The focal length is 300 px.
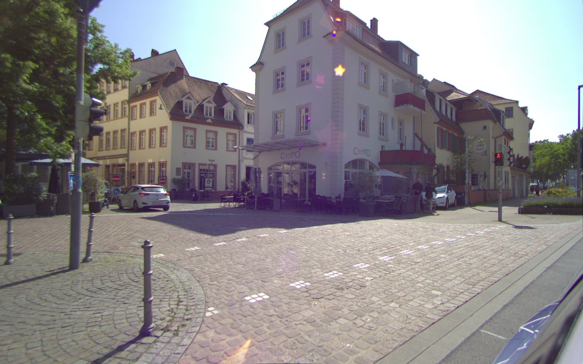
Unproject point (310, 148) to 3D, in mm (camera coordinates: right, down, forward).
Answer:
(1547, -1964, 20623)

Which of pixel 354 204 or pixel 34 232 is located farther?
pixel 354 204

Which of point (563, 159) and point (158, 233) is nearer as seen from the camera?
point (158, 233)

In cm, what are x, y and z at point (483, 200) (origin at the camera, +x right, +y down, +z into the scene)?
(1659, 179, 2552)

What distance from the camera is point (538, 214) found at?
1562 centimetres

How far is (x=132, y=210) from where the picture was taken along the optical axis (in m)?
17.1

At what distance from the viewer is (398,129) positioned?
24.4 metres

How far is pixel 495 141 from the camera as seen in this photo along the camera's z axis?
103 feet

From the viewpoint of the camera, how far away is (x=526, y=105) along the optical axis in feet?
160

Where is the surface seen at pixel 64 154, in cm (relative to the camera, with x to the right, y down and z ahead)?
(-1074, -112, 1453)

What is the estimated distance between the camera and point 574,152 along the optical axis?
69681mm

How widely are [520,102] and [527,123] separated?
11.1 ft

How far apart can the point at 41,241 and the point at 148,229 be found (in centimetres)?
255

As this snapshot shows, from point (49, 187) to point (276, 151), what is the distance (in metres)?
13.9

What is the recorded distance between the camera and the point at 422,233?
28.6 feet

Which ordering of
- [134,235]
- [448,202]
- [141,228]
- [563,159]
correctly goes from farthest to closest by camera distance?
[563,159], [448,202], [141,228], [134,235]

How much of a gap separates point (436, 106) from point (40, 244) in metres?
29.1

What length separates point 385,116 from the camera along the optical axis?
23.2 meters

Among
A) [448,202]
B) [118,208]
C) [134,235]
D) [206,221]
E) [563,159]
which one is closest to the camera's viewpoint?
[134,235]

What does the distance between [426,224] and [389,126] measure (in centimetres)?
1384

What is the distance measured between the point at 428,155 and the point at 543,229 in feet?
48.3

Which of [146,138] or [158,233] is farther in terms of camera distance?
[146,138]

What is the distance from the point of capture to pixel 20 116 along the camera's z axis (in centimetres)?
1305
